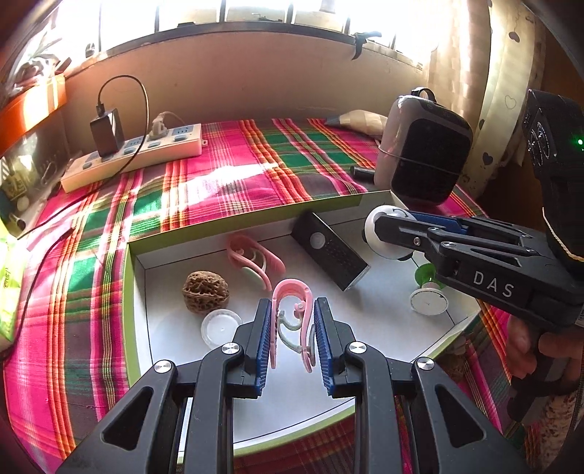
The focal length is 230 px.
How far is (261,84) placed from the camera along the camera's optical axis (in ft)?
1.269

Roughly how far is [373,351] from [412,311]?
11.3cm

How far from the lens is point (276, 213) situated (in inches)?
6.77

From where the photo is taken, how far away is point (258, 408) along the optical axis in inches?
4.32

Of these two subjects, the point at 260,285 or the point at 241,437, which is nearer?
the point at 241,437

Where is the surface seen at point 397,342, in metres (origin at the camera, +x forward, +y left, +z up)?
(0.145, -0.079, -0.071)

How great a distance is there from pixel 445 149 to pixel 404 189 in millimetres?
72

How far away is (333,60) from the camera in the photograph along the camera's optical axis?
1.220 feet

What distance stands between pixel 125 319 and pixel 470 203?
482mm

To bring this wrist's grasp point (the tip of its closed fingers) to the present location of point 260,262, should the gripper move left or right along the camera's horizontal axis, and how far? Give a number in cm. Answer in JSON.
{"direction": "left", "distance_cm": 2.3}

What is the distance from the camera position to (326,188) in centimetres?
25.4

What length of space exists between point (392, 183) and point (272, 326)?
0.690 ft

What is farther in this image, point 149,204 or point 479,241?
point 149,204

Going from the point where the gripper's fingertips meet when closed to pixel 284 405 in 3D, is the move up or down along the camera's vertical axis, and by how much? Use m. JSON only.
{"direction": "down", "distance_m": 0.061}

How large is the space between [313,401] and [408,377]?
0.257 feet

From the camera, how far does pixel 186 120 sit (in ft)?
1.280

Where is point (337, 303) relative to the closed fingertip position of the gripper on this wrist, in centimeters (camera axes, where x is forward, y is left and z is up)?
(3.2, -3.4, -0.7)

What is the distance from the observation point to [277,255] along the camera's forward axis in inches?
7.20

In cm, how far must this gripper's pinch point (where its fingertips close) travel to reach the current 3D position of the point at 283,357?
3.6

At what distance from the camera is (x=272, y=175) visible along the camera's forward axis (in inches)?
10.22

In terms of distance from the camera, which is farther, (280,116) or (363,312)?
(280,116)

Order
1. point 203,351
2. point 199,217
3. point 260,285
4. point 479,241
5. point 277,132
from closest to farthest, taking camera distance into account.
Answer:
point 479,241 < point 203,351 < point 260,285 < point 199,217 < point 277,132

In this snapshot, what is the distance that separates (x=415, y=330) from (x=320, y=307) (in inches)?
4.04

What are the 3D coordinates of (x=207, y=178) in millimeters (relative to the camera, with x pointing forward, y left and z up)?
(243, 99, 82)

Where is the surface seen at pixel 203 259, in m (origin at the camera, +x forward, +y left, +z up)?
(0.171, 0.071, -0.009)

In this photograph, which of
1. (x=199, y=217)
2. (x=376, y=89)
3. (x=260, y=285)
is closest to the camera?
(x=260, y=285)

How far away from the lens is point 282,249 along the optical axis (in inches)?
7.35
